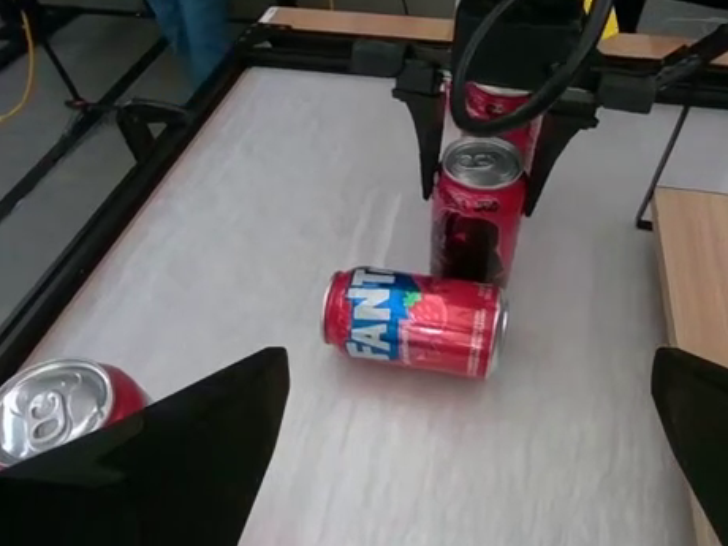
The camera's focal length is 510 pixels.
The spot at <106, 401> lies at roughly 242 millimeters from the camera.
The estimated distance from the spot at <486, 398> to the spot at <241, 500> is 294 millimeters.
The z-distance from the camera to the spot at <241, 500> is 88 millimeters.
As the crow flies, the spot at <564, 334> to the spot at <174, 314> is 309 millimeters.
